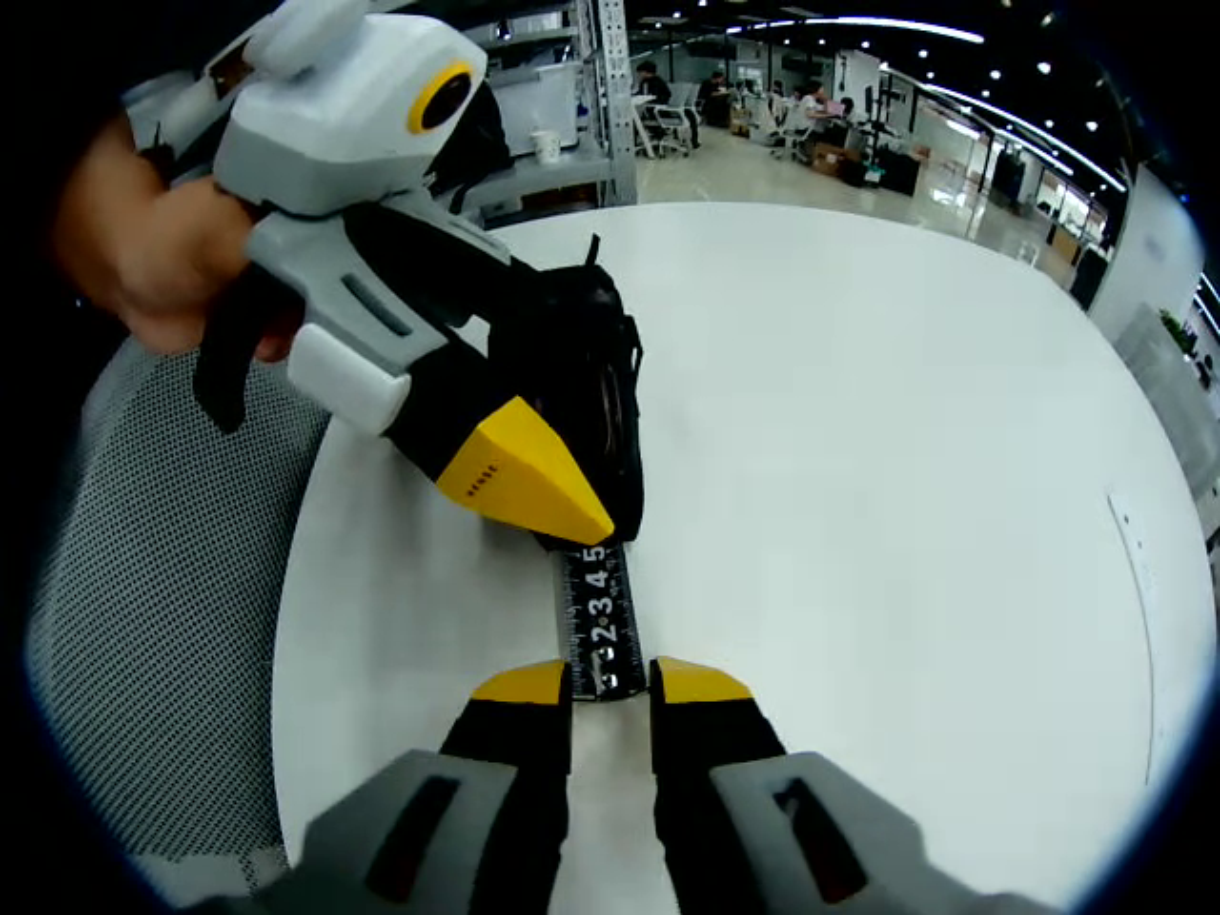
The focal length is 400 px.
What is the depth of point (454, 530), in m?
0.170
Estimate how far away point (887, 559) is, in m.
0.146
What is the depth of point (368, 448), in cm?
20.3
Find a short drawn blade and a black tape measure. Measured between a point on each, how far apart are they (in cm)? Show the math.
Short drawn blade: pixel (595, 612), depth ≈ 13.4 cm
Black tape measure: pixel (580, 380), depth ≈ 11.8 cm
Difference across the image ≈ 7.6 cm
Depth difference = 13.4 − 11.8 = 1.6 cm
Total distance = √(difference across the image² + depth difference²) = √(7.6² + 1.6²) = 7.8 cm
